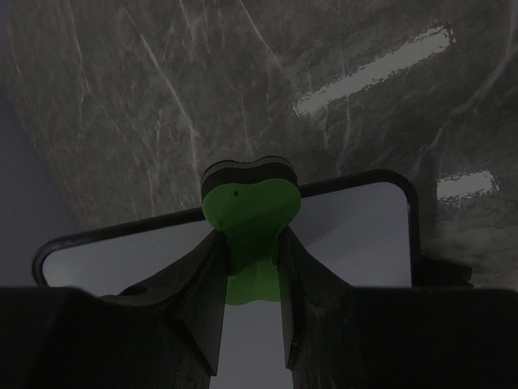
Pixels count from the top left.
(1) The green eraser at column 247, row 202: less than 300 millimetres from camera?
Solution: yes
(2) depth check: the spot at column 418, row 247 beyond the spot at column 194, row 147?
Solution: no
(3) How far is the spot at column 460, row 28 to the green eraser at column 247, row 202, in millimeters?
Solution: about 127 millimetres
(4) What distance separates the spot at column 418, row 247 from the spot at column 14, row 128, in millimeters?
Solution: about 734 millimetres
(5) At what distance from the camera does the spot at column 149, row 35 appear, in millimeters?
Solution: about 274 millimetres
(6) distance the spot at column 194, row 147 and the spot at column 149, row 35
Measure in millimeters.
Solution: about 102 millimetres
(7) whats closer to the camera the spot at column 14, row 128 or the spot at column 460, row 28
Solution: the spot at column 460, row 28
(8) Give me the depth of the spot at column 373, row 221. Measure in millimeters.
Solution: about 171 millimetres
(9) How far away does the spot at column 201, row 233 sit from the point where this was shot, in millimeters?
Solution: about 163 millimetres
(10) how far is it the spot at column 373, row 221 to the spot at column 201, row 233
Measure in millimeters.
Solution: about 92 millimetres
